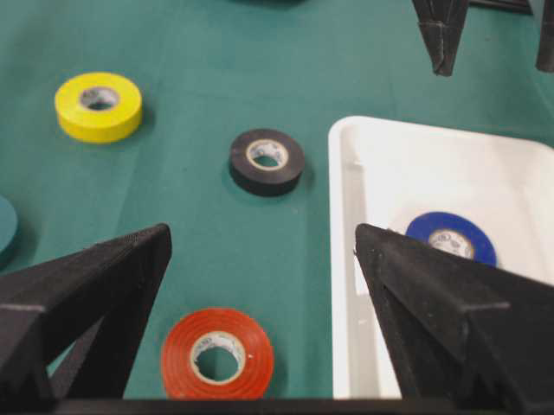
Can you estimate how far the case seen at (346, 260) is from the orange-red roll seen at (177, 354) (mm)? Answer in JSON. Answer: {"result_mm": 134}
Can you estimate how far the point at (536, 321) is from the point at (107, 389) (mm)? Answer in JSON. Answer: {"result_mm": 83}
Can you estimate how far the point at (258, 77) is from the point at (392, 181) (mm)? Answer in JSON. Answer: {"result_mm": 177}
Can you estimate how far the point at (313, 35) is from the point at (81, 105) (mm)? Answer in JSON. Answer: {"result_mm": 279}
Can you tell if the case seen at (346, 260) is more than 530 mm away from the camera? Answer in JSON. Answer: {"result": false}
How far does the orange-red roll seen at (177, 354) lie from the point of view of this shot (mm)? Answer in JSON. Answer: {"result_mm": 359}
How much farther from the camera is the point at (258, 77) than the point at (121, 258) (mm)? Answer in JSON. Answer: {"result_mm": 455}
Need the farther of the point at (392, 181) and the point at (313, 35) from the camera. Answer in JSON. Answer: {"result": "point at (313, 35)"}
